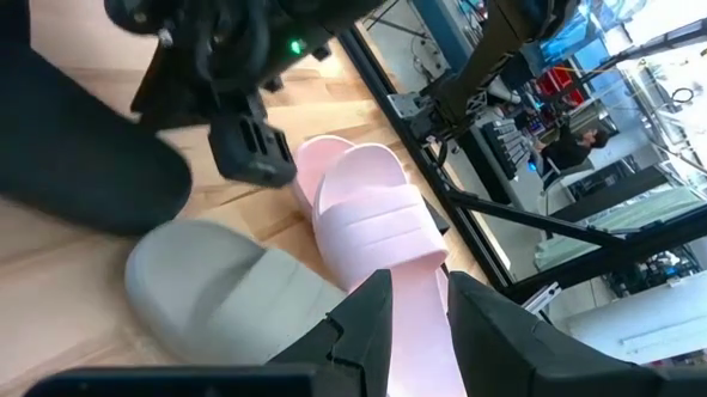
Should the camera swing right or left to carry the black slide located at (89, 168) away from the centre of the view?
right
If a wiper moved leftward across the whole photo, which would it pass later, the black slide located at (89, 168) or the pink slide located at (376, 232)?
the black slide
